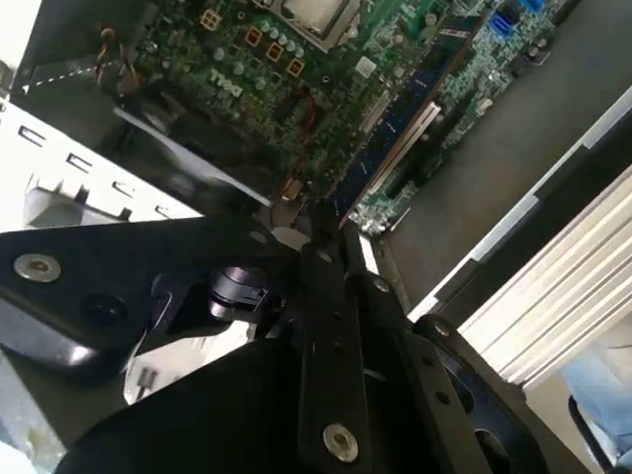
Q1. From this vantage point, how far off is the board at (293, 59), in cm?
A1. ~33.4 centimeters

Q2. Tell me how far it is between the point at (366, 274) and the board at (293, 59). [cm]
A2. ~25.4 centimeters

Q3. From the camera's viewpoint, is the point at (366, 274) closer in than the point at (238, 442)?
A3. Nope

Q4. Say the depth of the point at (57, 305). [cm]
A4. ~6.5 centimeters

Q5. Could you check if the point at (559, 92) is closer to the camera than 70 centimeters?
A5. Yep

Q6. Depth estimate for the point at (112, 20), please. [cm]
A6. ~27.2 centimeters

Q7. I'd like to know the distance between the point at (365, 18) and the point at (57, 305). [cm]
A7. ~31.9 centimeters

